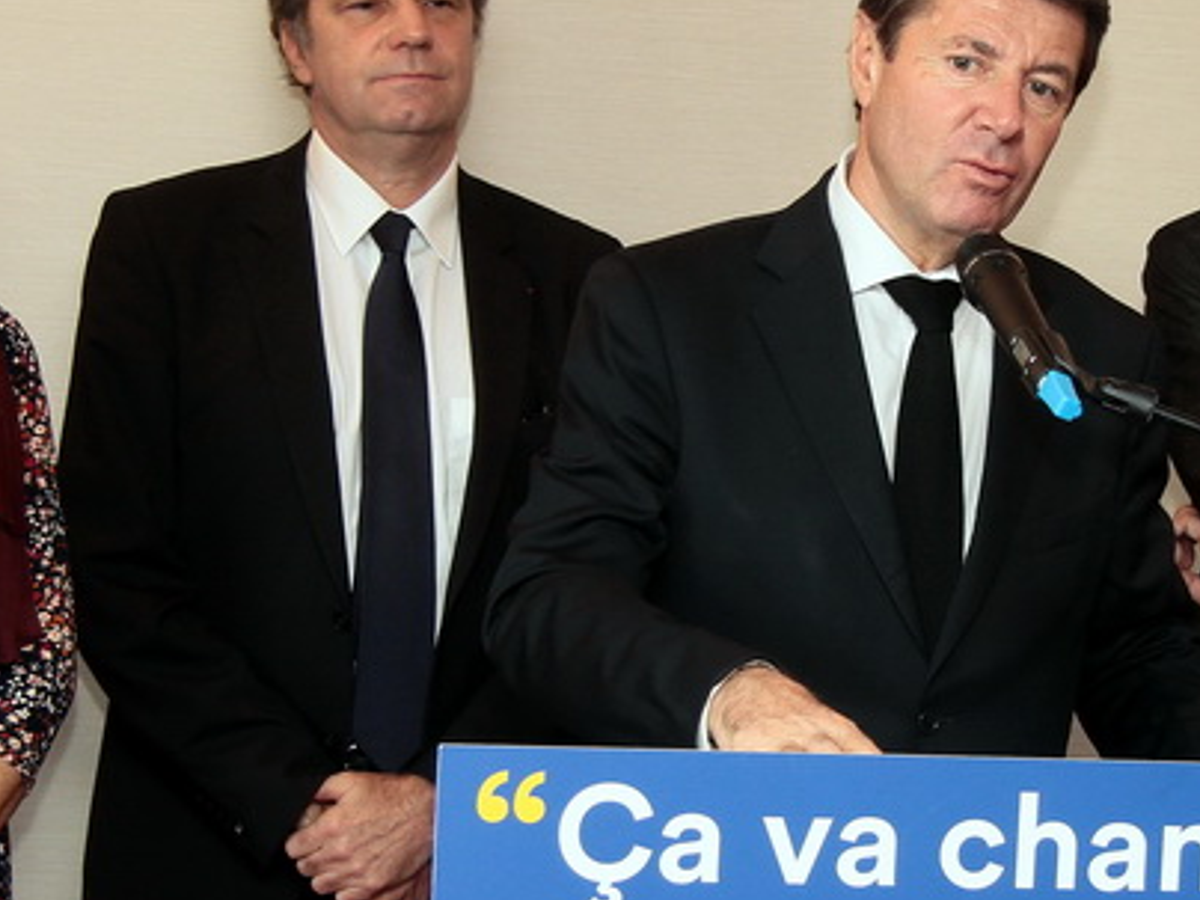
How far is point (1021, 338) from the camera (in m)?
1.94
